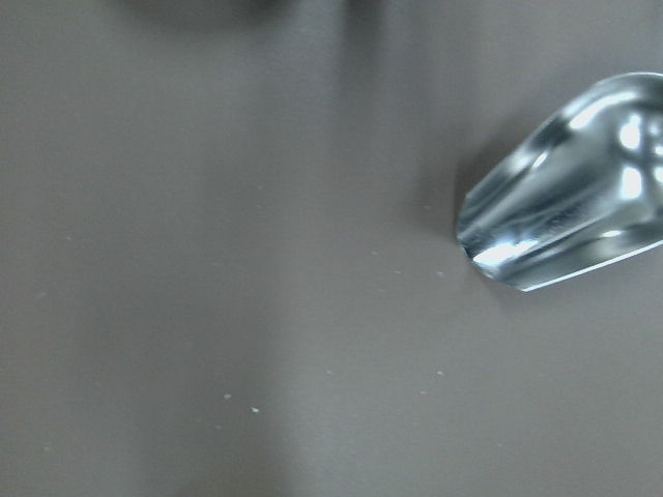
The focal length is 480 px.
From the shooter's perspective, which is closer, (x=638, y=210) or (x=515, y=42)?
(x=638, y=210)

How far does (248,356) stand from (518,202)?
18.9 centimetres

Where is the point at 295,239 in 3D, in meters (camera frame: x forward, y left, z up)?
(0.299, 0.023, 0.005)

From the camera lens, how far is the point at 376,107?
30.0 cm

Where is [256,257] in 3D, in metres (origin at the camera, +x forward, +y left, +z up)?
(0.299, 0.048, -0.006)

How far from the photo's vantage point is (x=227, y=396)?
0.982 ft

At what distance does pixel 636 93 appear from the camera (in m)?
0.274

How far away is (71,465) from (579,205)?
34.7cm

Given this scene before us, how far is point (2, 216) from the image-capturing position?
0.292m

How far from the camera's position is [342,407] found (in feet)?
0.991

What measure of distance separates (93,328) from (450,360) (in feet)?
0.732

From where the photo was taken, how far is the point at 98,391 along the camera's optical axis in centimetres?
29.6

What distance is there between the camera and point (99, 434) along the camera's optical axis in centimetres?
29.6

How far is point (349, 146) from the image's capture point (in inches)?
11.81

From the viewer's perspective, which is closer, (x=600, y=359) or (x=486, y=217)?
(x=486, y=217)

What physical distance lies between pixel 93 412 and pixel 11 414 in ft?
0.164

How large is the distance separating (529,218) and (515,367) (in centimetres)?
9.6

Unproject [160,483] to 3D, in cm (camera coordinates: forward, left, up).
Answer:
(29.8, 10.8, -14.7)

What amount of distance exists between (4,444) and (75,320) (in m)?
0.089

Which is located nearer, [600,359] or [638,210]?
[638,210]

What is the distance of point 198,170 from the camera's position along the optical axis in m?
0.296
